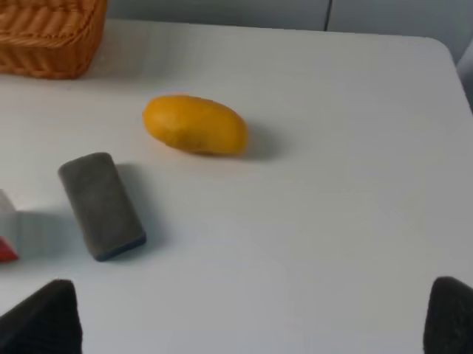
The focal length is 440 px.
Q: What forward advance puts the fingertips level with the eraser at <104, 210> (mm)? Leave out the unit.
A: 279
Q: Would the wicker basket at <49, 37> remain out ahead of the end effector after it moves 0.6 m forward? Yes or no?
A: No.
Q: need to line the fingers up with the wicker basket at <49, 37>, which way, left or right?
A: left
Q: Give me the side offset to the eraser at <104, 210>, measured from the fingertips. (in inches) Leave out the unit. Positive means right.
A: -5.0
